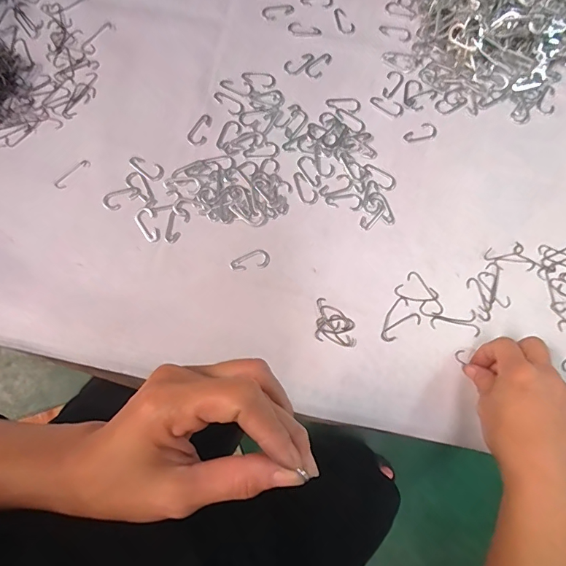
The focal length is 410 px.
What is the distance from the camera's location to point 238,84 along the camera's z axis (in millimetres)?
438

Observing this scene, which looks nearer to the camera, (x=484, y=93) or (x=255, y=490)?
(x=255, y=490)

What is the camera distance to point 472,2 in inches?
16.79

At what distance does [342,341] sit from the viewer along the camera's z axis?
0.38 meters

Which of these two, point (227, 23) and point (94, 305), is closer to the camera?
point (94, 305)

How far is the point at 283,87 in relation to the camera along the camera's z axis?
44.2 cm

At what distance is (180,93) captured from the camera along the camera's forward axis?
0.43m

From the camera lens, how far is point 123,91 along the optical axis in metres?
0.43

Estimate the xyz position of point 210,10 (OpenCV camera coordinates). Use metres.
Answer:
(-0.082, -0.307, 0.459)

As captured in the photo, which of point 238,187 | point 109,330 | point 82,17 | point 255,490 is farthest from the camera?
point 82,17

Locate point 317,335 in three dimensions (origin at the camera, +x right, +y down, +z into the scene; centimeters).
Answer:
(3.2, 4.8, 37.5)

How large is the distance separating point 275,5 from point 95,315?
0.39m

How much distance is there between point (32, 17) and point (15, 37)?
31mm

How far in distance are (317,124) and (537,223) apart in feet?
0.80

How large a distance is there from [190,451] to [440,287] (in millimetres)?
286

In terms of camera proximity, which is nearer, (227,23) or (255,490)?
(255,490)

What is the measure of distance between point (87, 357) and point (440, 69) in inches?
18.29

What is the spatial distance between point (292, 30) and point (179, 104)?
158 millimetres

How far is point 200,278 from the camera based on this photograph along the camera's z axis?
0.39m

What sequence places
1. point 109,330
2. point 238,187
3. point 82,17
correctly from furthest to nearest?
point 82,17 > point 238,187 > point 109,330

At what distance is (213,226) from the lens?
39.9cm

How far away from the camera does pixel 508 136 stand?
429 mm

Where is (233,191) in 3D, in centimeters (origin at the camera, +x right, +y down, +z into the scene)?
(-4.9, -9.2, 40.8)
